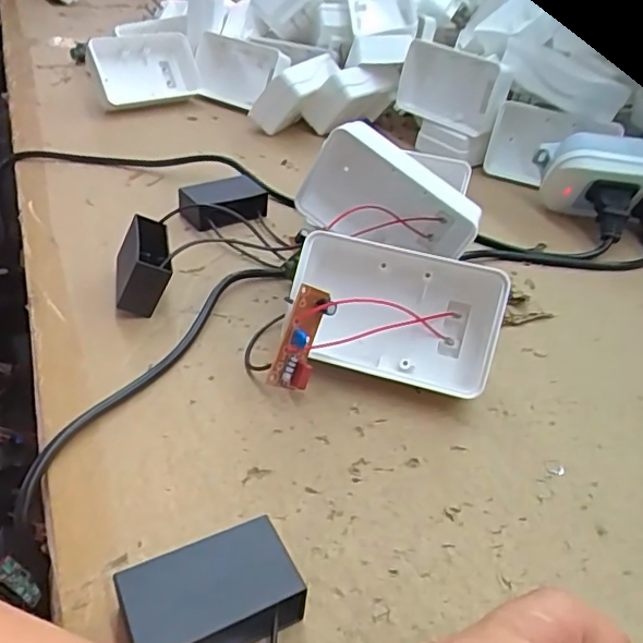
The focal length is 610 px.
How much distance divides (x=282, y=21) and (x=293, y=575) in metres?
0.521

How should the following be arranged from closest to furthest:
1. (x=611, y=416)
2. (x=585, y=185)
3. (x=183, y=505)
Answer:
(x=183, y=505) → (x=611, y=416) → (x=585, y=185)

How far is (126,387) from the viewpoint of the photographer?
0.254 meters

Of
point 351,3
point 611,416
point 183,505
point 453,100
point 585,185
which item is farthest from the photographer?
point 351,3

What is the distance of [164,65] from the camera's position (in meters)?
0.560

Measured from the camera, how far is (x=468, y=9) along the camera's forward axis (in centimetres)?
59.5

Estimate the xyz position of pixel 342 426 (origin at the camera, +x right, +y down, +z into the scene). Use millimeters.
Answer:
(9, 43, 251)

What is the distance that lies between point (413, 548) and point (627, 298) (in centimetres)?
22.1

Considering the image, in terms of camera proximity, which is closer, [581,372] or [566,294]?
[581,372]

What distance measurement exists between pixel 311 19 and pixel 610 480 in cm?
47.6

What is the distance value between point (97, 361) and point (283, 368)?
0.086 metres

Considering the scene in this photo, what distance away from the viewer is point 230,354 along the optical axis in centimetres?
28.3

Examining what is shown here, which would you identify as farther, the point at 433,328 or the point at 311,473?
the point at 433,328

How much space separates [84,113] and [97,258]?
261mm

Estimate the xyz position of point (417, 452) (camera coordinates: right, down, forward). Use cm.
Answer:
(3.9, 5.3, 24.3)

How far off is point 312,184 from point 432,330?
113 millimetres

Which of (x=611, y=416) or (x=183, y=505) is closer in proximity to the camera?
(x=183, y=505)

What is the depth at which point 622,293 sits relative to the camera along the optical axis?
35.3 cm

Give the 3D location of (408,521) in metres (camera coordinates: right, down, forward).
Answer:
(0.031, 0.071, 0.217)

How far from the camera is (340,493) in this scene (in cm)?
22.5

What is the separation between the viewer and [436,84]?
0.496m

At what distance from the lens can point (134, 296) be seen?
0.291 m

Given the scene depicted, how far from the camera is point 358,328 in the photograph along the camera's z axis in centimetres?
26.3
